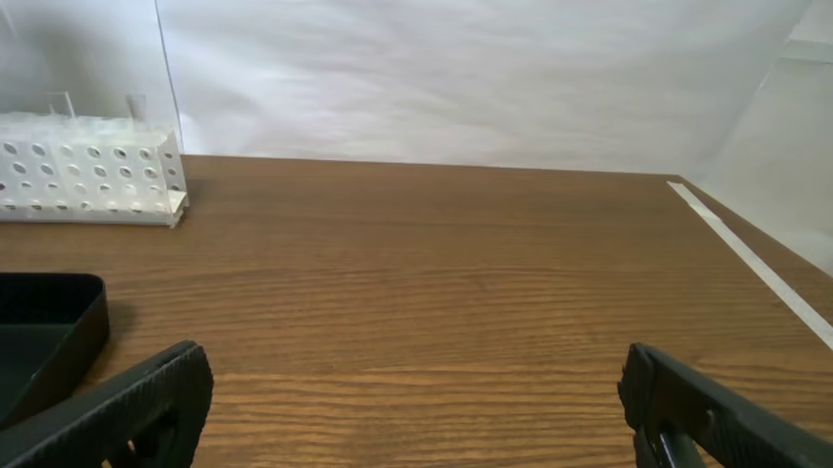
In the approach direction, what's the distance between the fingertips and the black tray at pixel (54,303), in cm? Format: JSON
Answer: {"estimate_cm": 16.4}
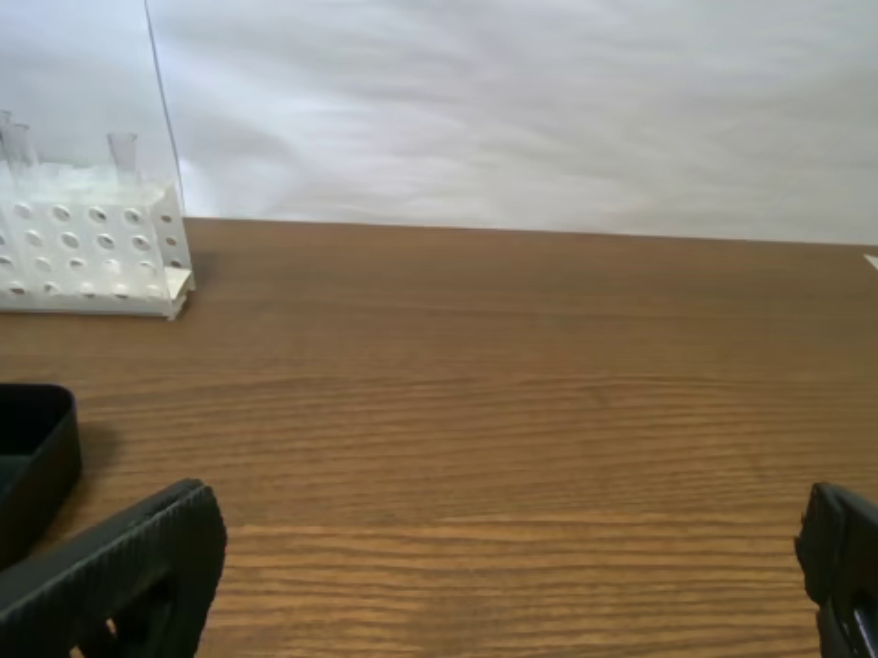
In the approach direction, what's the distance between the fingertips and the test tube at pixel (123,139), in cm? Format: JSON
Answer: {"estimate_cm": 32.8}
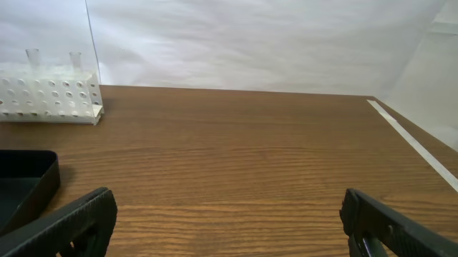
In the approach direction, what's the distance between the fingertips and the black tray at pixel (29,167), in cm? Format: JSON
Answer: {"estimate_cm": 16.4}
